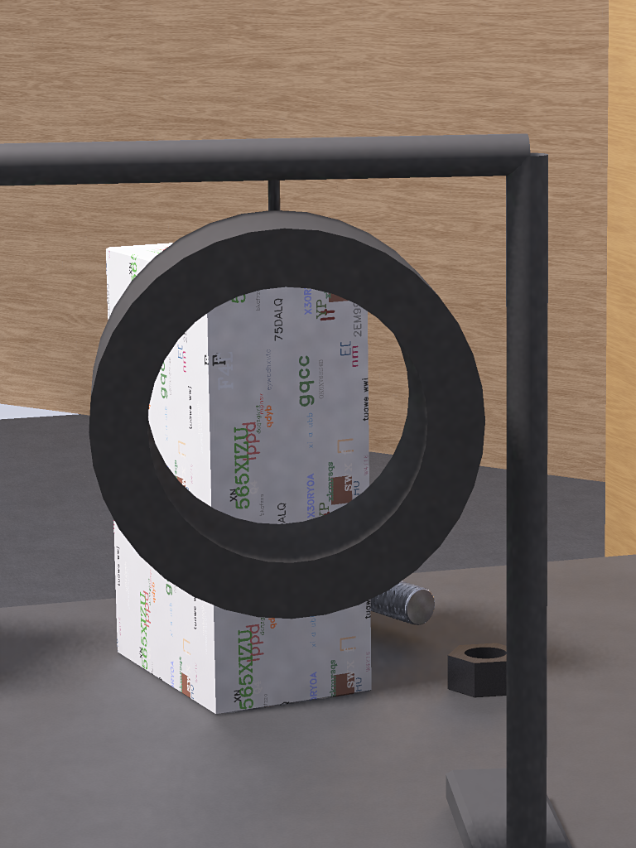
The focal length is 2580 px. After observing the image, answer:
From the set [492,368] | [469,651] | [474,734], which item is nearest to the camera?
[474,734]

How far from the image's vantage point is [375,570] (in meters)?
0.71

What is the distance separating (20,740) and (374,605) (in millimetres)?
198

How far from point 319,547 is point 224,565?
29mm

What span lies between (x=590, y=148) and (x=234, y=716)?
12.634 feet

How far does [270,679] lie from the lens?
37.95 inches

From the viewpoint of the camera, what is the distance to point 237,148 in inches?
28.66

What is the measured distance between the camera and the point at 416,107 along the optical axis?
4.94 metres

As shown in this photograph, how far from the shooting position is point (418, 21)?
4902 millimetres

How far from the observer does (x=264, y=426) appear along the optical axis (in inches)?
37.25

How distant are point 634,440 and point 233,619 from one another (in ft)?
5.90

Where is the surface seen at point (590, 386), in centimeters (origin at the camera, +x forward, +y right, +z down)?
(480.1, 50.6, -7.0)

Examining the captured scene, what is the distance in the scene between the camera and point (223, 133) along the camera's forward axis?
17.148 feet

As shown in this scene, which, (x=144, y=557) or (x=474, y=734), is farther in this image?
(x=474, y=734)

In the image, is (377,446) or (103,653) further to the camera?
(377,446)

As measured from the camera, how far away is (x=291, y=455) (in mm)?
953

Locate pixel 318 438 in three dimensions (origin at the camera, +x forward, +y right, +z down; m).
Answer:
(0.957, 0.000, 0.005)
